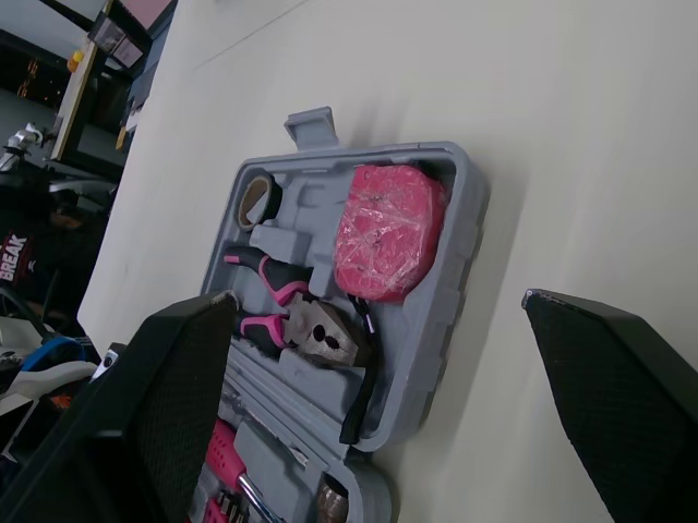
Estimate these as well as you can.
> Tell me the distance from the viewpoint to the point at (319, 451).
17.3 cm
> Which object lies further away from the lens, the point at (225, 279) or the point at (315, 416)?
the point at (225, 279)
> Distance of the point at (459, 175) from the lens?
15.6 cm
